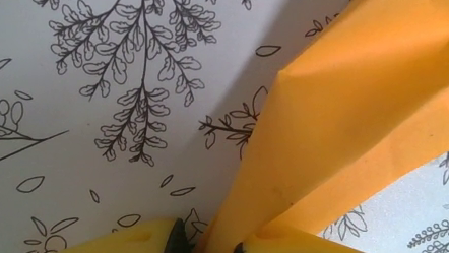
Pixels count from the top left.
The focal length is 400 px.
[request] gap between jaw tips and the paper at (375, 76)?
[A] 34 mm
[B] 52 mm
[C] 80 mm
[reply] [B] 52 mm
